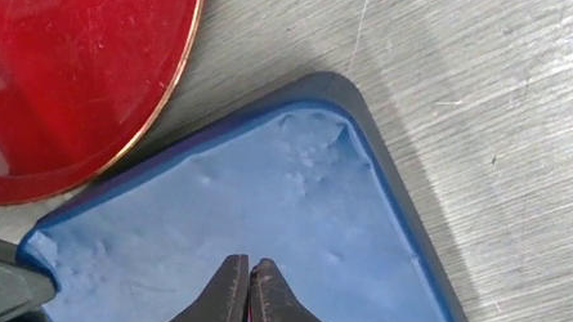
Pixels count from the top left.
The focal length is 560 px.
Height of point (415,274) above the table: 2.3 inches
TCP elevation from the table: 6.0 inches
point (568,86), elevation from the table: 0.0 inches
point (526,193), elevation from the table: 0.0 inches
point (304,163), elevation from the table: 2.1 inches
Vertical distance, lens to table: 11.0 inches
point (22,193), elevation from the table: 0.8 inches
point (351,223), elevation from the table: 2.2 inches
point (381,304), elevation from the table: 2.3 inches
